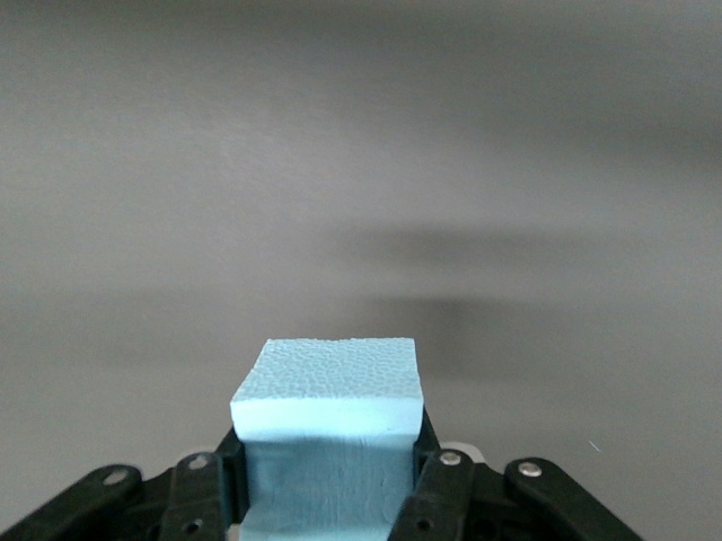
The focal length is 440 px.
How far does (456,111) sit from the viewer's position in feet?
1.117

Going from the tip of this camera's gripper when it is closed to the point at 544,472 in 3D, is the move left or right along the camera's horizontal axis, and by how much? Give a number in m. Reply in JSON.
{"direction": "right", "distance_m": 0.054}

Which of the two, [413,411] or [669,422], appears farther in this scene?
[669,422]

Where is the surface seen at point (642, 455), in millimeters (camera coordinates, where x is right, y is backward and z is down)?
(265, -413, 172)

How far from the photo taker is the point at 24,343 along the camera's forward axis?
1.265 feet

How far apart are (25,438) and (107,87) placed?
0.331 meters

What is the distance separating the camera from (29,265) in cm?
36.9

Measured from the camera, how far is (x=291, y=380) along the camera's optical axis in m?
0.135

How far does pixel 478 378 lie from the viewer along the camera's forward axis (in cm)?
39.4

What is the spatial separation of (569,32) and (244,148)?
0.867 feet

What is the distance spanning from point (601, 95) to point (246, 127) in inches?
10.99

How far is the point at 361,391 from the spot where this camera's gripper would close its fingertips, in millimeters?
48

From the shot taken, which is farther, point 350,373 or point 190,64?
point 190,64

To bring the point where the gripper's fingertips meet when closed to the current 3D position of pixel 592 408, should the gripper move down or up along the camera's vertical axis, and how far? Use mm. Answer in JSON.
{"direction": "down", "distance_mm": 61}

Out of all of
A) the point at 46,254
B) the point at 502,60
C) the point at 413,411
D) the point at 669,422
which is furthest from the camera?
the point at 669,422

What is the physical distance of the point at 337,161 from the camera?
35.0cm

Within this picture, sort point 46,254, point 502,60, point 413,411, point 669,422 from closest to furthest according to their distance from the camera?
point 413,411
point 502,60
point 46,254
point 669,422

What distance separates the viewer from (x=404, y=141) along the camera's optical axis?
0.346m

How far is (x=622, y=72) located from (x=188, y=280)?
385mm

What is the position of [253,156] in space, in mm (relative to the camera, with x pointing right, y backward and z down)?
(-89, -348, -95)

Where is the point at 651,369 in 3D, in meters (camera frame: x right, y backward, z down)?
(0.260, -0.392, 0.085)

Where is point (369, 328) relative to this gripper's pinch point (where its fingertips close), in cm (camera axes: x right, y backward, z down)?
(1.5, -21.8, -1.6)

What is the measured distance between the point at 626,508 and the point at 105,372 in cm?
51.4

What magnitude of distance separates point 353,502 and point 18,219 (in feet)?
1.258

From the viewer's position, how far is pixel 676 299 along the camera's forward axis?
0.376m

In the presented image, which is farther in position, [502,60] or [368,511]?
[502,60]

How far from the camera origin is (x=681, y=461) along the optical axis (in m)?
0.414
